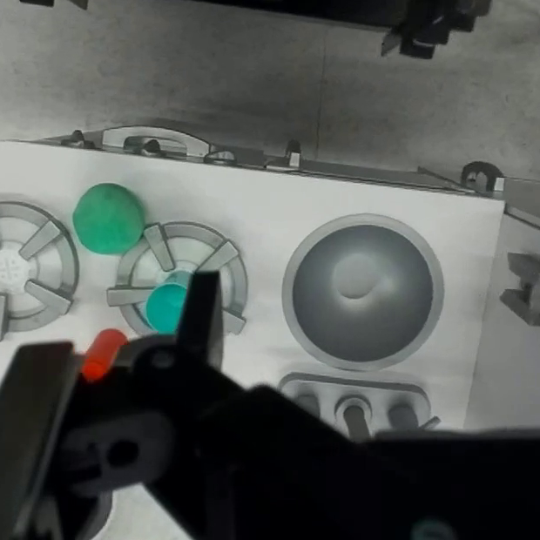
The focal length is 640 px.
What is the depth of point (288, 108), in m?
1.034
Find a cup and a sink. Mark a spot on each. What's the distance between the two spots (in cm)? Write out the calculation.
Cup: pixel (165, 308), depth ≈ 58.1 cm
Sink: pixel (361, 317), depth ≈ 66.7 cm
Gap across the image ≈ 18.9 cm
Depth gap = 66.7 - 58.1 = 8.6 cm
Straight-line distance = √(gap across the image² + depth gap²) = √(18.9² + 8.6²) = 20.8 cm
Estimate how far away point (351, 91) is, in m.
1.031
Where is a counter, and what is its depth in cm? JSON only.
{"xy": [267, 235], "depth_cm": 64.1}
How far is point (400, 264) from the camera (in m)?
0.650
